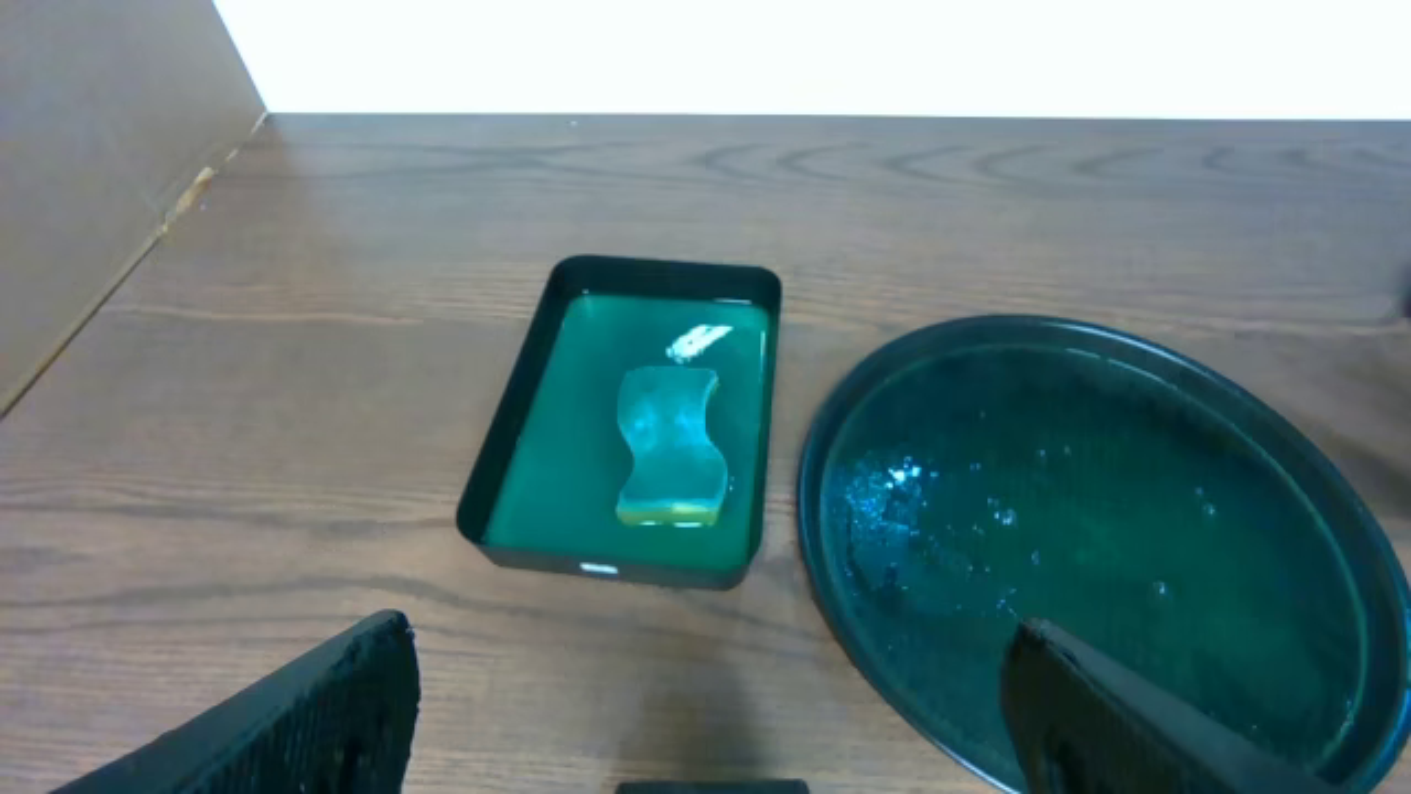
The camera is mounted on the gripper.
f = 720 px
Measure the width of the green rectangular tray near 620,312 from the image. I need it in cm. 19.4
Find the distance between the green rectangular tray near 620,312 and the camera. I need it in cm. 60.1
